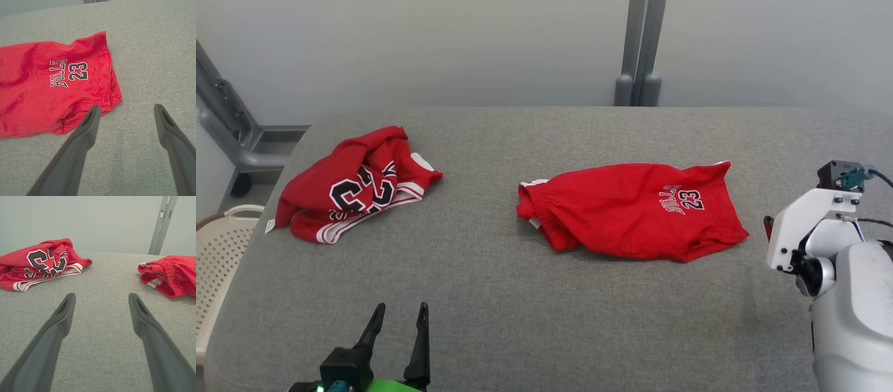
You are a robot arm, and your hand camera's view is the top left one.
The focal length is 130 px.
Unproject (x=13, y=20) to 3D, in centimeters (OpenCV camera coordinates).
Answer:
(-21.5, -19.8, 37.3)

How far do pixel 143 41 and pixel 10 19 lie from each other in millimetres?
349

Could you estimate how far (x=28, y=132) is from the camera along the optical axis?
0.21 meters

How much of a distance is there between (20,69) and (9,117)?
0.08 metres

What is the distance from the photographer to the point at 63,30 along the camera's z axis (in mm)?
308

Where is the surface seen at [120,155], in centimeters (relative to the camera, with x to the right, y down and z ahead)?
(3.3, 8.4, 19.3)

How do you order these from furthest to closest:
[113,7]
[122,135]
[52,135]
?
1. [113,7]
2. [52,135]
3. [122,135]

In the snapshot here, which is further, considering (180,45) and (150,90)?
(180,45)

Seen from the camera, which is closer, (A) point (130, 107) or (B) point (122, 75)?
(A) point (130, 107)

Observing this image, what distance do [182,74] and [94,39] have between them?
0.16m

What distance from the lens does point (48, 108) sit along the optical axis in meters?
0.20

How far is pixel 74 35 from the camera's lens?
0.964 ft

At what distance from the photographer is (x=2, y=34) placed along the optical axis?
34.6 centimetres

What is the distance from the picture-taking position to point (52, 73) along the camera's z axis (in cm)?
24.4

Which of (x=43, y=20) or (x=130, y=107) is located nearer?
(x=130, y=107)

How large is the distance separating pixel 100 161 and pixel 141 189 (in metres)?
0.07

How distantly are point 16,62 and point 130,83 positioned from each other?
0.607 feet

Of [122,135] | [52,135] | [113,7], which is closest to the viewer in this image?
[122,135]

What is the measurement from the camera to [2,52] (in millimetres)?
231

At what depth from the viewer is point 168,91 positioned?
20.8 cm

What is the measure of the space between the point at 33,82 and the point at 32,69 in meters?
0.02

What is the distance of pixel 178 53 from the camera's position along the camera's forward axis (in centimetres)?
23.1

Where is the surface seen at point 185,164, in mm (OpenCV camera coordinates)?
(41, 32, 57)
